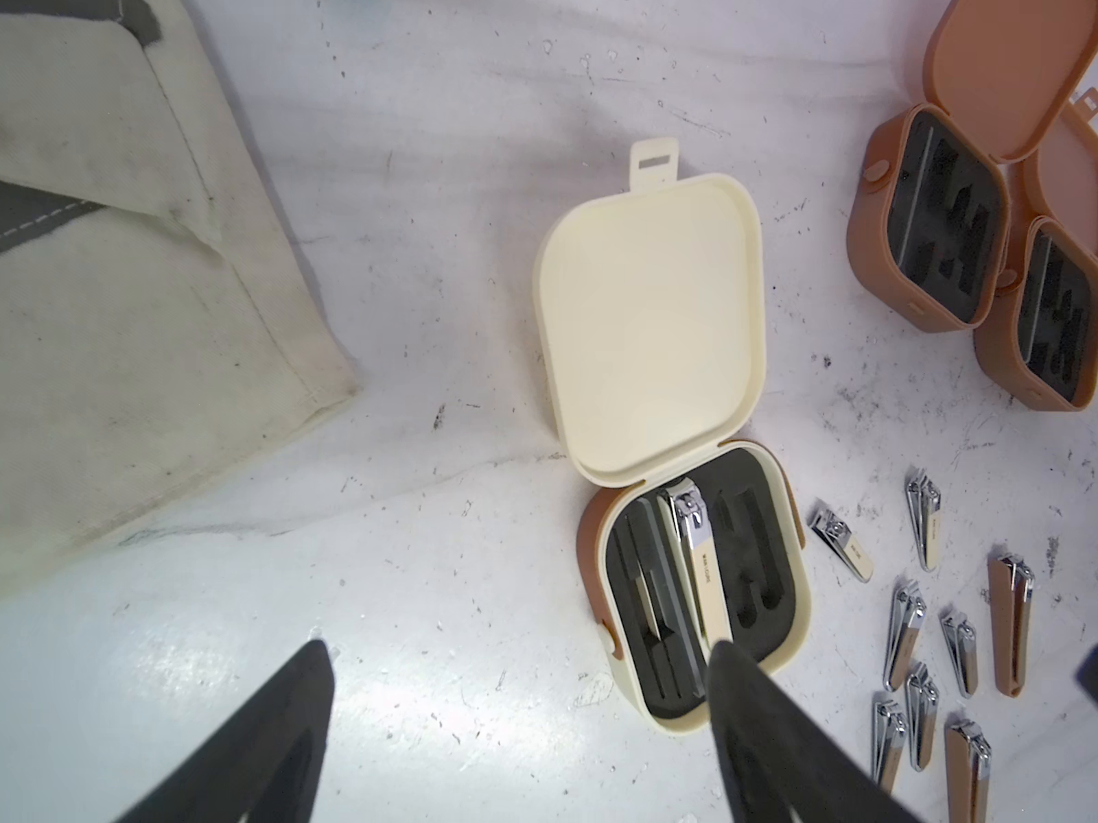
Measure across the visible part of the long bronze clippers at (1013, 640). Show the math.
Physical size ≈ 9.1 cm
Endpoints: (1009, 553), (1017, 696)
Apparent size = √((1017 - 1009)² + (696 - 553)²) = 143 px
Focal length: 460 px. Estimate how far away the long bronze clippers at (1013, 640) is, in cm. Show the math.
Distance from the camera = focal length · physical size / apparent size = 460 · 9.1 / 143 = 29.3 cm
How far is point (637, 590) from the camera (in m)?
0.206
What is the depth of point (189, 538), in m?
0.159
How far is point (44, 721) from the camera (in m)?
0.144
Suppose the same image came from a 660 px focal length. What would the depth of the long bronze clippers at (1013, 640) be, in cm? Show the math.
Distance from the camera = focal length · physical size / apparent size = 660 · 9.1 / 143 = 42.0 cm
